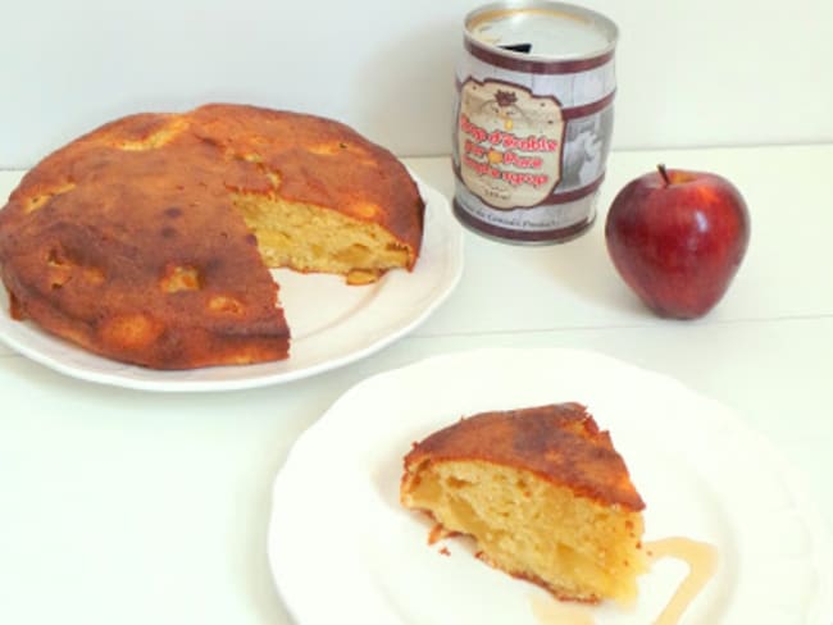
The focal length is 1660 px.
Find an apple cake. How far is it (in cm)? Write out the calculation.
Pixel: (536, 497)
Edges: (423, 441), (646, 561)
Span in the image = √((646 − 423)² + (561 − 441)²) = 253 px
Physical span ≈ 10.6 cm
Depth = focal length × physical span ÷ span in the image = 1660 × 10.6 ÷ 253 = 69.5 cm
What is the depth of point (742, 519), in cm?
70.0
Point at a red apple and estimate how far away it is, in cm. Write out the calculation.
Pixel: (678, 238)
Edges: (673, 169), (684, 318)
Span in the image = √((684 − 673)² + (318 − 169)²) = 149 px
Physical span ≈ 7.4 cm
Depth = focal length × physical span ÷ span in the image = 1660 × 7.4 ÷ 149 = 82.4 cm
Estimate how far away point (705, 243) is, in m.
0.81
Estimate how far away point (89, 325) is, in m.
0.78
